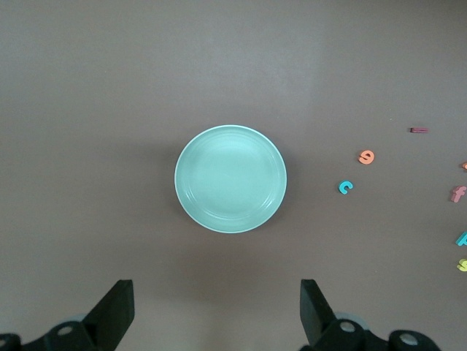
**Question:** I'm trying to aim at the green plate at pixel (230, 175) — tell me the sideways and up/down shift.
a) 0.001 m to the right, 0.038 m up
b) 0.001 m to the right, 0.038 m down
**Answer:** a)

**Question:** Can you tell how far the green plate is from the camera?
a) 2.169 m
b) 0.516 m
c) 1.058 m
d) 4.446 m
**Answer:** b)

